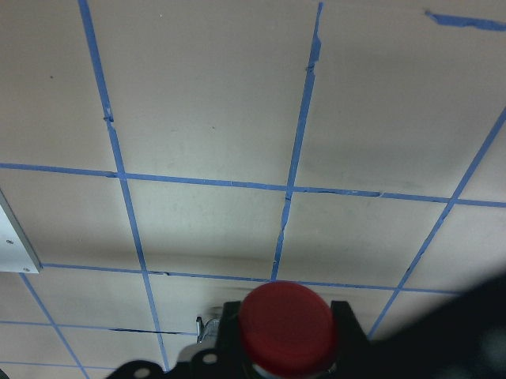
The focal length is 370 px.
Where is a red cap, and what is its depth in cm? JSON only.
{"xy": [287, 325], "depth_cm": 12.5}
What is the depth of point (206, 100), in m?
0.43
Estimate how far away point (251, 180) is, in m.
0.52
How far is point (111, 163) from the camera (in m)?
0.50
